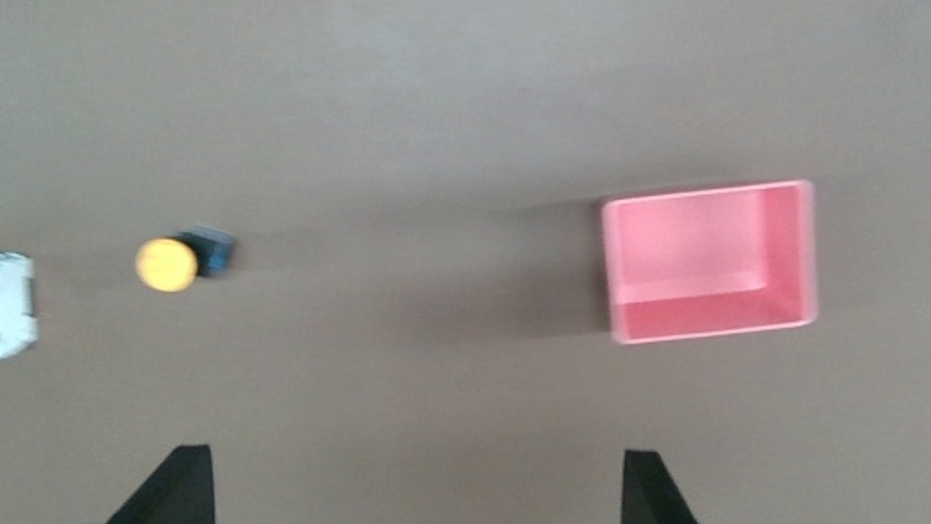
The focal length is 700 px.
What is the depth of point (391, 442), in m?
0.61
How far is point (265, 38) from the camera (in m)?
0.55
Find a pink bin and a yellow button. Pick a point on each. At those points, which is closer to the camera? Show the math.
Pink bin: at (705, 263), depth ≈ 57.5 cm
Yellow button: at (168, 265), depth ≈ 50.2 cm
Depths: 50.2 < 57.5
Answer: yellow button
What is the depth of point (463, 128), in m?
0.56
